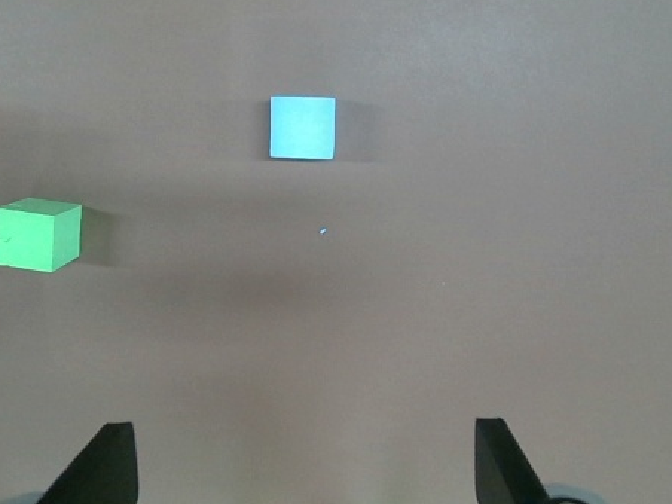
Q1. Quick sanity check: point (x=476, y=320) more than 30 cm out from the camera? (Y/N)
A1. Y

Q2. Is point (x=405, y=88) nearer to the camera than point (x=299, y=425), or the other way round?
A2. point (x=405, y=88)

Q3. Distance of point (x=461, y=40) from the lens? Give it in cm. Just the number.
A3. 57.7

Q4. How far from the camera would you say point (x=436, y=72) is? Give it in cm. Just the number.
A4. 58.5

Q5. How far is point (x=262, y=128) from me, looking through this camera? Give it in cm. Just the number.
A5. 60.5

